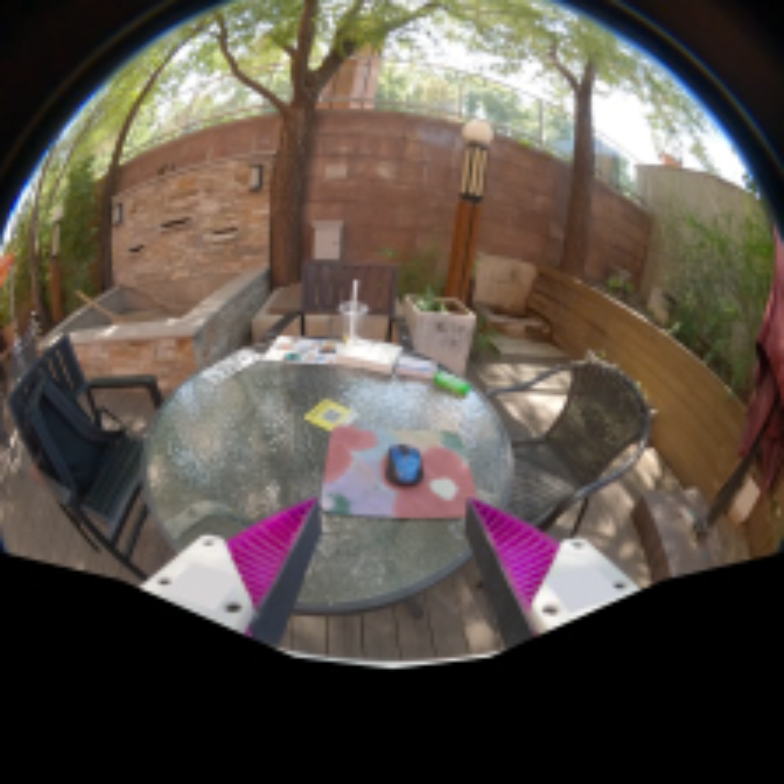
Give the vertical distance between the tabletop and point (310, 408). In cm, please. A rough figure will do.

0

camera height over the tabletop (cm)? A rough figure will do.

40

